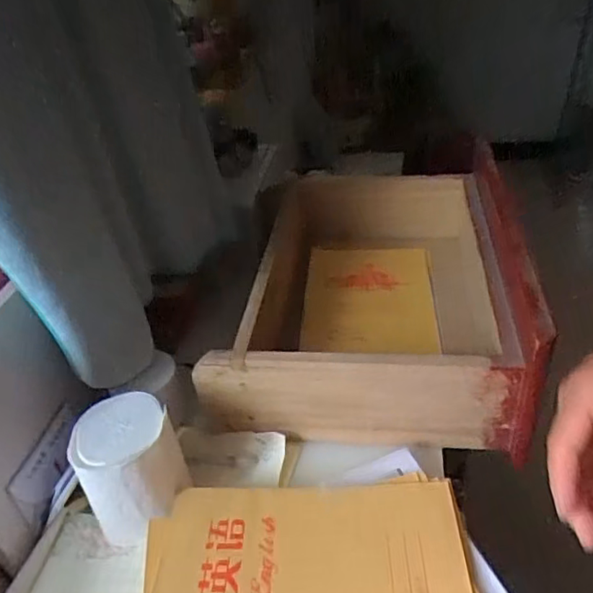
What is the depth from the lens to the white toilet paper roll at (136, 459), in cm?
53.6
